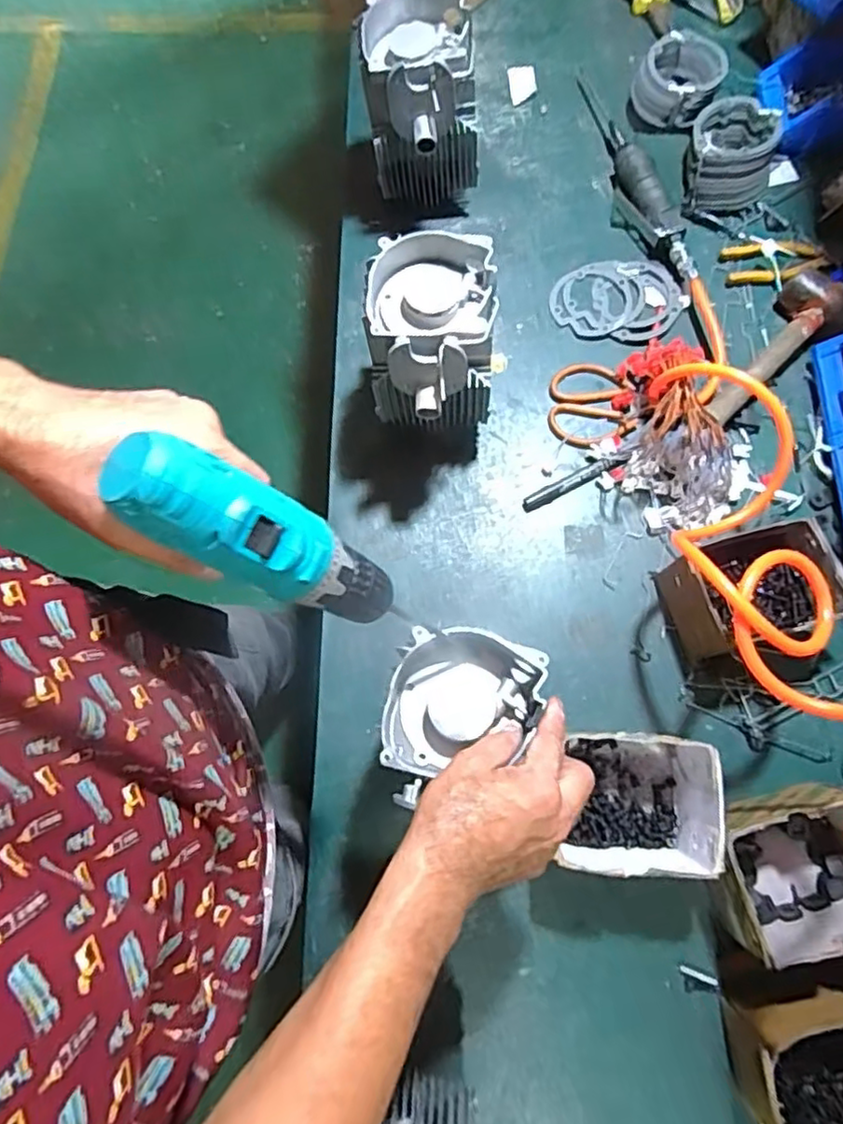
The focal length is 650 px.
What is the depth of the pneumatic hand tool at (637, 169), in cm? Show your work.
Edge pixels: (577, 79), (687, 285)
True size across the line of sight ≈ 30.4 cm
Apparent size = sqrt((687 - 577)^2 + (285 - 79)^2) = 234 px
Distance = focal length * true size / apparent size = 650 * 30.4 / 234 = 84.4 cm
